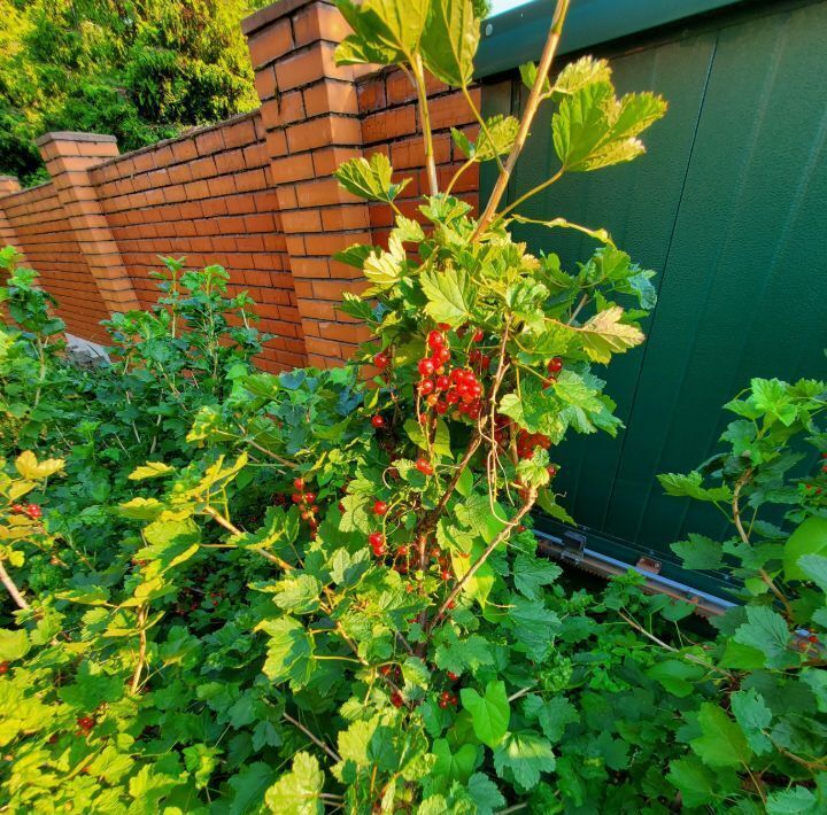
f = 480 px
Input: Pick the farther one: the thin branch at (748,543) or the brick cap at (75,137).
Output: The brick cap
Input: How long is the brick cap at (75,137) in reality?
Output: Approximately 1.5ft
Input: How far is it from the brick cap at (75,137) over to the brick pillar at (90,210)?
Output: Approximately 1.3ft
